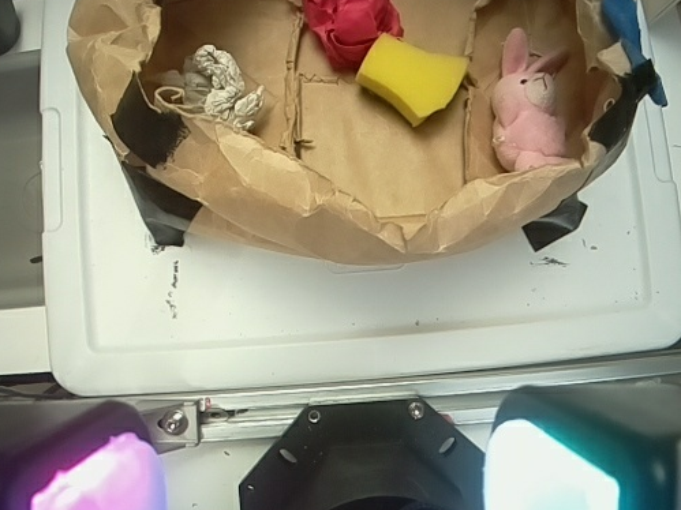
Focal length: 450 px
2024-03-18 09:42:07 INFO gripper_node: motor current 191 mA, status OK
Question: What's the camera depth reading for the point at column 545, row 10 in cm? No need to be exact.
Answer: about 29 centimeters

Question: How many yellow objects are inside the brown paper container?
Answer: One

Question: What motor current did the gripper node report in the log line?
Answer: The gripper node reported a motor current of 191 mA.

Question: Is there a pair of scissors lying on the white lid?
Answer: No, there are no scissors on the white lid.

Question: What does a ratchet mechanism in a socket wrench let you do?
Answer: It lets you keep turning a fastener in one direction by swinging the handle back and forth without lifting the wrench off.

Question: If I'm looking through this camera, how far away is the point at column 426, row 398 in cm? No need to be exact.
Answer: about 28 centimeters

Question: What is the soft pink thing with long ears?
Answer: A plush toy rabbit

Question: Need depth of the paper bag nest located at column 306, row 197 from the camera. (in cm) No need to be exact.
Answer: about 16 centimeters

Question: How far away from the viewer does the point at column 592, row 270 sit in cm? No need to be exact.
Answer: about 29 centimeters

